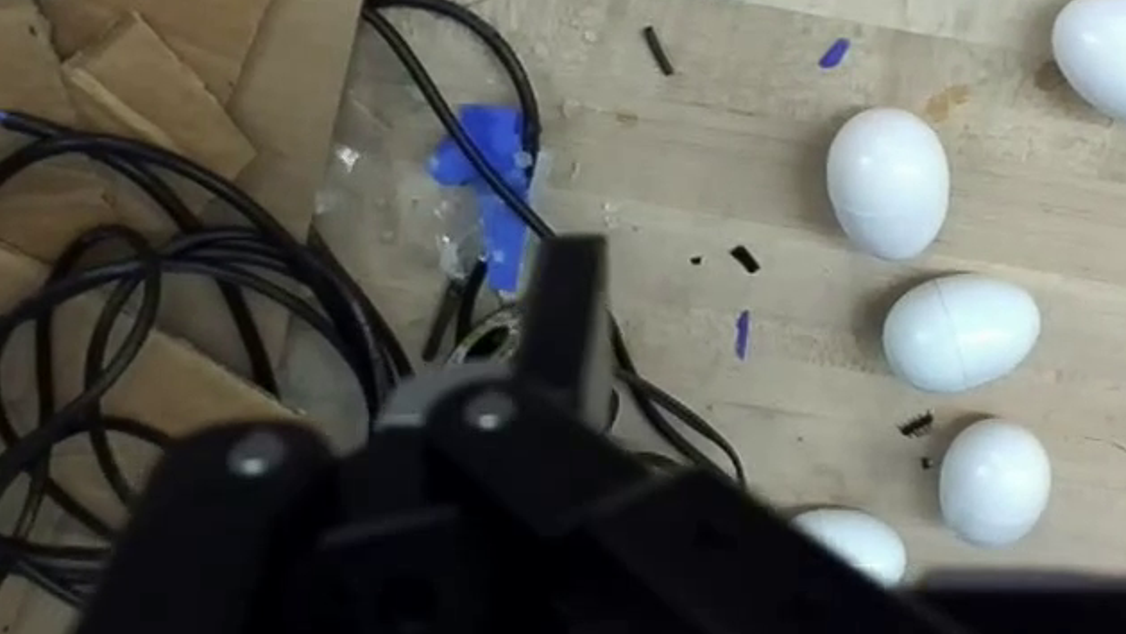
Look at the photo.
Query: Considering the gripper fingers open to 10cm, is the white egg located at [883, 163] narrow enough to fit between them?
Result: Yes.
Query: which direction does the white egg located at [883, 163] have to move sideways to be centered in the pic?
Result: Left.
